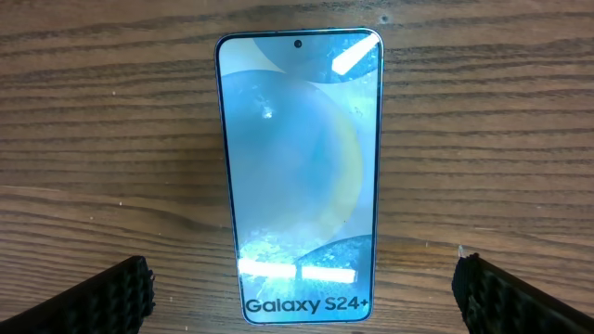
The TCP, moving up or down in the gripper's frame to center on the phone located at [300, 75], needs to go 1.9 inches up.
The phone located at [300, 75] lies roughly 3.4 inches from the fingertips.
